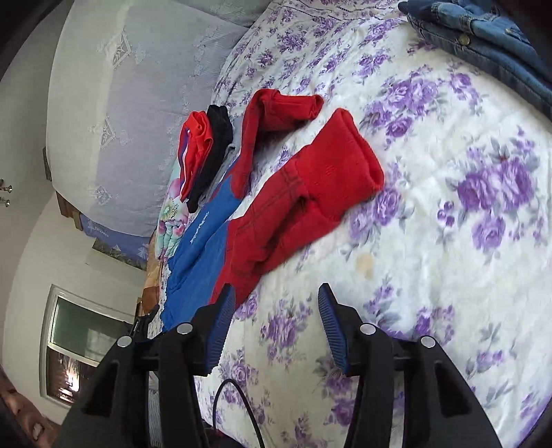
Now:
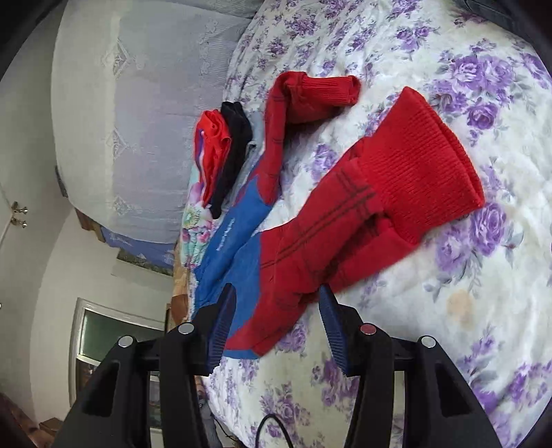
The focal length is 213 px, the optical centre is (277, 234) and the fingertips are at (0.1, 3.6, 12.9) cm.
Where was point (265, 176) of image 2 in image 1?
[238, 175]
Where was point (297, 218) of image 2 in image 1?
[252, 204]
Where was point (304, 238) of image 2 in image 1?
[254, 218]
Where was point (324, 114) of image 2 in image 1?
[289, 126]
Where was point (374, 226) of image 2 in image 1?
[305, 208]
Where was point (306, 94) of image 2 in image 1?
[276, 109]
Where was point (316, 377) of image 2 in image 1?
[263, 336]
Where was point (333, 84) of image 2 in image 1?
[299, 102]
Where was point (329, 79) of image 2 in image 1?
[296, 98]
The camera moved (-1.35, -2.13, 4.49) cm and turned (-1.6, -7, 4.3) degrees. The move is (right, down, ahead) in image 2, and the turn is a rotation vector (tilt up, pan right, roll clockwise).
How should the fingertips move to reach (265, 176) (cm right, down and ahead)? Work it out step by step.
Same point in image 1: (238, 175)
Lens distortion: small
Without the rotation = (238, 175) rotated by (1.6, 7, -4.3) degrees = (260, 172)
Disparity in x = 260 − 265 = -5 px, too small to triangulate
Depth ≈ 25.9 cm
Right of the camera ≈ -1.5 cm
Down from the camera ≈ -7.3 cm
Offset = (right, down, depth) − fingertips = (-1.5, -7.3, 25.9) − (0.1, 3.6, 12.9) = (-1.6, -10.9, 13.0) cm
Would the fingertips close on that exact spot? no
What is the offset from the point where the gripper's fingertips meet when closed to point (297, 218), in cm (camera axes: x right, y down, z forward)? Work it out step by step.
Same point in image 1: (252, 204)
Lens distortion: small
Without the rotation = (252, 204) rotated by (1.6, 7, -4.3) degrees = (276, 199)
Disparity in x = 276 − 297 = -21 px
Pixels from centre = 276 − 277 = -1 px
Depth = (focal length × move right − pixels from centre × move ahead) ÷ disparity = (213 × (-1.35) − (-1) × 4.49) ÷ (-21) = (-287.55 − (-4.49)) ÷ (-21) = -283.06 ÷ (-21) = 13.5 cm
Right of the camera = (x − centre x) × depth ÷ focal length = (297 − 277) × 13.5 ÷ 213 = 1.3 cm
Down from the camera = (y − centre y) × depth ÷ focal length = (218 − 234) × 13.5 ÷ 213 = -1.0 cm
Offset = (right, down, depth) − fingertips = (1.3, -1.0, 13.5) − (0.1, 3.6, 12.9) = (1.2, -4.6, 0.6) cm
Would the fingertips close on that exact spot? no
